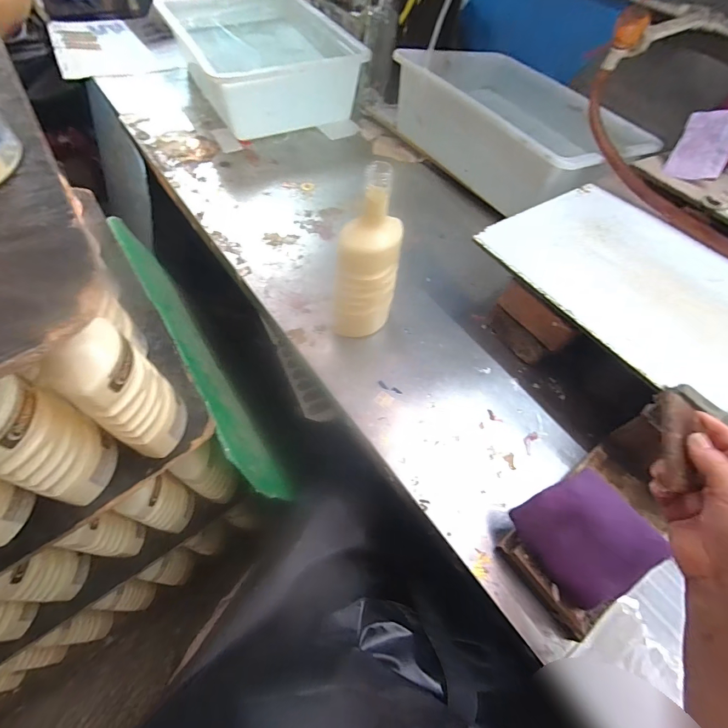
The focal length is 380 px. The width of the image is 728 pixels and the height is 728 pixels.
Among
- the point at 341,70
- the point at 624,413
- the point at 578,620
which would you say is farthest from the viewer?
the point at 341,70

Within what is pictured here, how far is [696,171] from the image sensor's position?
2.281 ft

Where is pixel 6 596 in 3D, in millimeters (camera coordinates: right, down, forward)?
(-458, 297, 482)

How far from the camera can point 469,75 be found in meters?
0.921

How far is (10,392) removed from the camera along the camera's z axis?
0.318m

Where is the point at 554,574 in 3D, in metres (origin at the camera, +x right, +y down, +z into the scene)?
(0.204, 0.225, 0.402)

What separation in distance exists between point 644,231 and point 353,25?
37.07 inches

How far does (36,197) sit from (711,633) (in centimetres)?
62.1

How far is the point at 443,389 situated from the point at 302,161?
63.6cm

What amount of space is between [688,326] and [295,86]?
0.874 m

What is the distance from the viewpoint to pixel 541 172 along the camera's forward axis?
2.101 feet

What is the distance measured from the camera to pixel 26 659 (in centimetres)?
67.0

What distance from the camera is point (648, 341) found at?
47.5cm

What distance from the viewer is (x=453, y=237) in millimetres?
762

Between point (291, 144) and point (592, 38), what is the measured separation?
2.329 ft

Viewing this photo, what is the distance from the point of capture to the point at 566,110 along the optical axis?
0.867 metres

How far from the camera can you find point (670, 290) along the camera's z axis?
1.810ft

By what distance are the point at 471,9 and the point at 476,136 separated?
19.14 inches

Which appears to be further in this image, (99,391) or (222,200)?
(222,200)

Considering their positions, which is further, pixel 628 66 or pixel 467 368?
pixel 628 66

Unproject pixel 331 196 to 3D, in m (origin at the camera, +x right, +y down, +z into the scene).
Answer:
(-0.069, -0.354, 0.796)

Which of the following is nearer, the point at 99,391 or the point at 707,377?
the point at 99,391

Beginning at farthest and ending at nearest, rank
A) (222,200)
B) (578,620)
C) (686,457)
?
1. (222,200)
2. (578,620)
3. (686,457)
